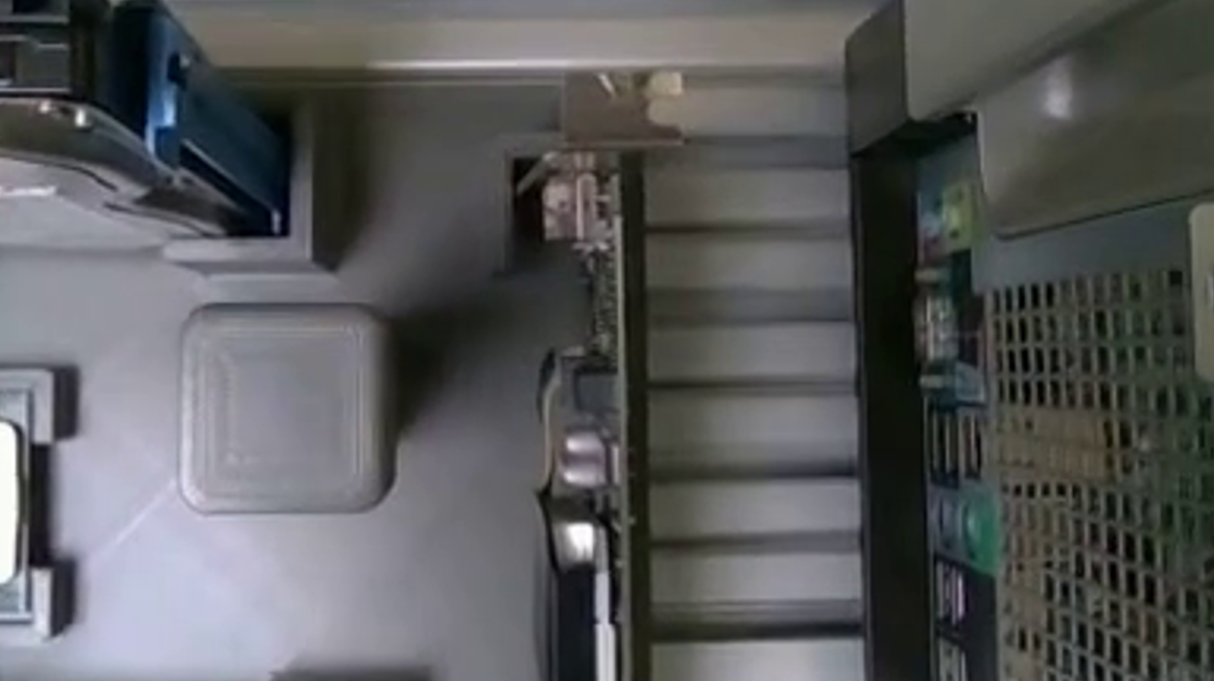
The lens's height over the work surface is 12 inches.
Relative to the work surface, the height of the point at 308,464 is 6 inches.
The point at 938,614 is 1 inch above the work surface.
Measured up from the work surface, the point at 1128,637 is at 4 inches.
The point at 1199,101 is 6 inches above the work surface.
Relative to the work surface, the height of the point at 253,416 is 6 inches.
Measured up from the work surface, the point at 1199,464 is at 5 inches.
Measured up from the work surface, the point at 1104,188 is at 5 inches.
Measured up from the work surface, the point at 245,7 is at 0 inches.
